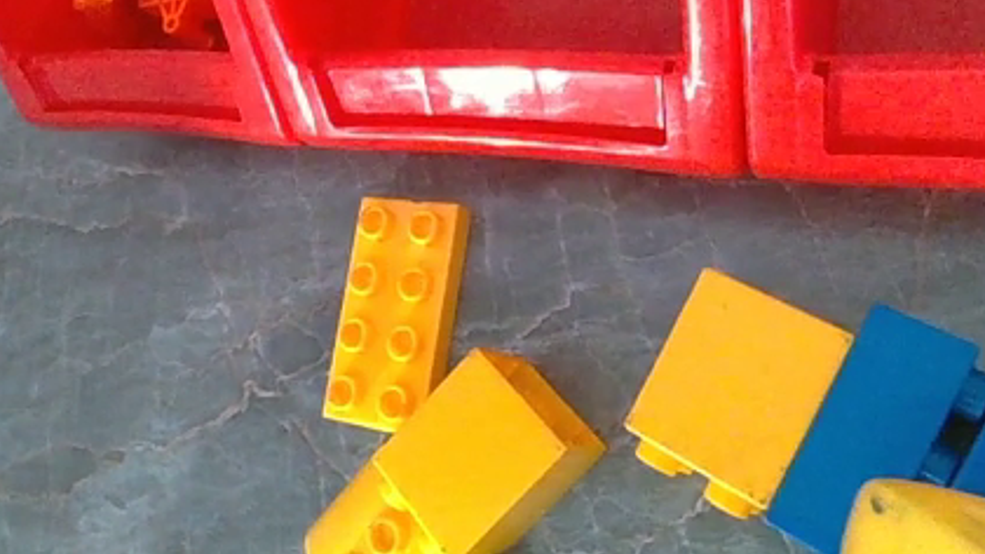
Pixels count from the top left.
Which has fewer pixel columns between it and the image's left edge: the studded blue brick at (906,381) or the yellow brick at (744,369)?

the yellow brick

Splitting the photo down the middle, which half would be safe to throw away if the yellow brick at (744,369) is needed, left or right?

left

